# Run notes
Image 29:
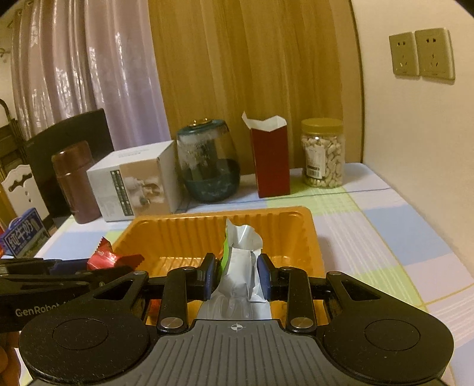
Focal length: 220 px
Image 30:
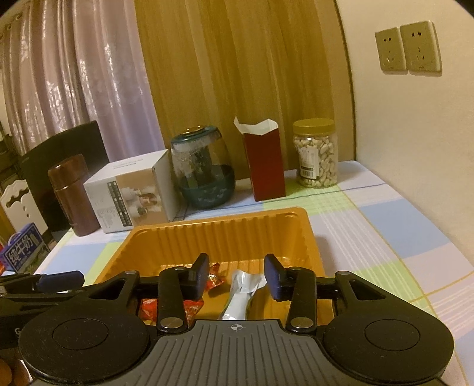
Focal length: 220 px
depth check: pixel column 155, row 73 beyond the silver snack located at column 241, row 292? yes
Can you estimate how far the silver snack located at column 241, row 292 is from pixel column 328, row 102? 48.7 centimeters
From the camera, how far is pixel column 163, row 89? 46.2 centimeters
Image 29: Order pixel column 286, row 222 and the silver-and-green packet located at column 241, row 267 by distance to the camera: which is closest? the silver-and-green packet located at column 241, row 267
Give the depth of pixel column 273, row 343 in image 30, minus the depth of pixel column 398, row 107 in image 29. -27.8 centimeters
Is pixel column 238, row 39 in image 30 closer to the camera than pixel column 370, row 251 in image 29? no
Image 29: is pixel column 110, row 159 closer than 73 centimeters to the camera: yes
